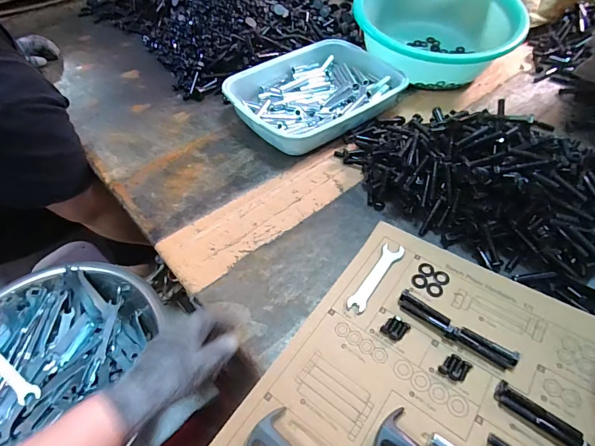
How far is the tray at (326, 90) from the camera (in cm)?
74.5
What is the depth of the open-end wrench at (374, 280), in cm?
46.1
